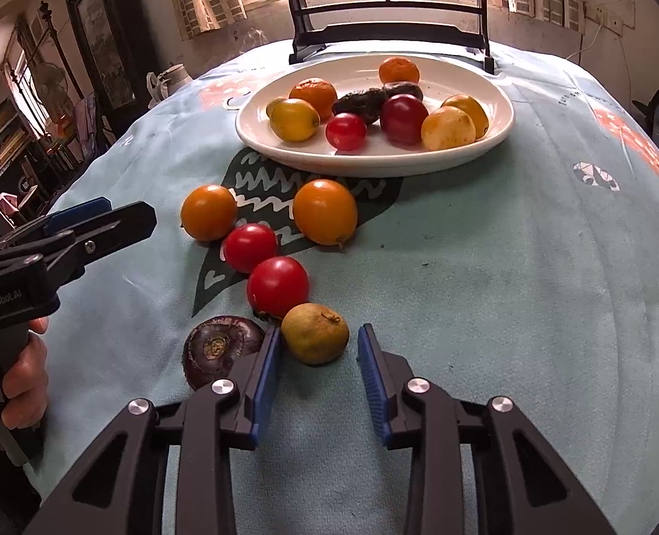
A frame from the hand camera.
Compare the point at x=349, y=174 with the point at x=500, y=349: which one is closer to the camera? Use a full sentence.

Of the point at x=349, y=174 and the point at x=500, y=349, the one in front from the camera's view is the point at x=500, y=349.

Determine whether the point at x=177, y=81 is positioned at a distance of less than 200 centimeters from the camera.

Yes.

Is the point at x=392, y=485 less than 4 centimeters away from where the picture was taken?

No.

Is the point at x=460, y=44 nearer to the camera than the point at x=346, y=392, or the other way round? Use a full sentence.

Looking at the point at x=346, y=392 and the point at x=460, y=44, what sits nearer the lens is the point at x=346, y=392.

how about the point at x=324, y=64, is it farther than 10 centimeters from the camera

Yes.

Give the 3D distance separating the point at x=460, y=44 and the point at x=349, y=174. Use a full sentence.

A string stretched from the point at x=460, y=44 to the point at x=349, y=174 would measure 43.5 centimeters.

